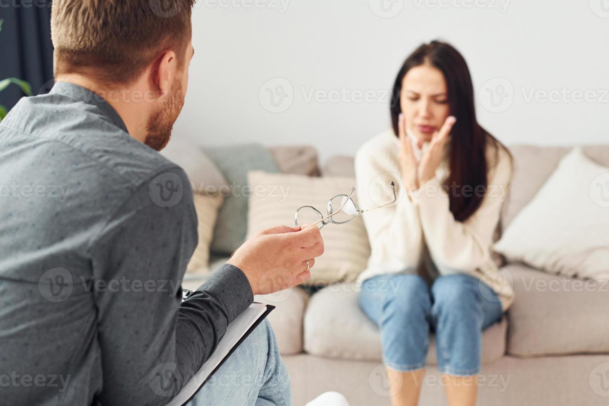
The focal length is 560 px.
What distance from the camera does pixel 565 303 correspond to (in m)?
1.74

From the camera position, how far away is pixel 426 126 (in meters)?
1.83

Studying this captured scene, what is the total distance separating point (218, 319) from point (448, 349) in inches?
36.5

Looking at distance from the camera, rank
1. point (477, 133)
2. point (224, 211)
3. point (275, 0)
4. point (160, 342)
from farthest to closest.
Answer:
point (275, 0) > point (224, 211) > point (477, 133) > point (160, 342)

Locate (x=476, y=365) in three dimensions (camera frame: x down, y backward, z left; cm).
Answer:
(44, -151, -47)

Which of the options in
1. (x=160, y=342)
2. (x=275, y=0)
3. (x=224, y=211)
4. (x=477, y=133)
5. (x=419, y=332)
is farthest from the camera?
(x=275, y=0)

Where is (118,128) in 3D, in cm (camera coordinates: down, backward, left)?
(-9, -70, 24)

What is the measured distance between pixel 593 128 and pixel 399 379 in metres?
1.64

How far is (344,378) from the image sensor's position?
1706mm

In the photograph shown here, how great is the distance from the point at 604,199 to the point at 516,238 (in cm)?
33

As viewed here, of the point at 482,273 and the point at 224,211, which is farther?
the point at 224,211

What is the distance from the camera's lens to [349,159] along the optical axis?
2.40 m

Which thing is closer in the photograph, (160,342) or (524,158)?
(160,342)

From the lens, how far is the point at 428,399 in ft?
5.50

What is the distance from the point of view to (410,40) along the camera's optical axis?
102 inches

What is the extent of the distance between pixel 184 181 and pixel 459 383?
1148mm

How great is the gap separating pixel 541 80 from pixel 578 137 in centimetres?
31

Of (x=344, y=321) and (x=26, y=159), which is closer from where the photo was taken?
(x=26, y=159)

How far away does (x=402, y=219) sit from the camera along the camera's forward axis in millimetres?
1709

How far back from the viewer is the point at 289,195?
7.00ft

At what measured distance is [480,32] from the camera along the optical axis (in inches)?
99.5

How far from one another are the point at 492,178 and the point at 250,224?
2.93 ft

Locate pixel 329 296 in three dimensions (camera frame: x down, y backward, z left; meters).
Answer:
(0.31, -1.83, -0.08)
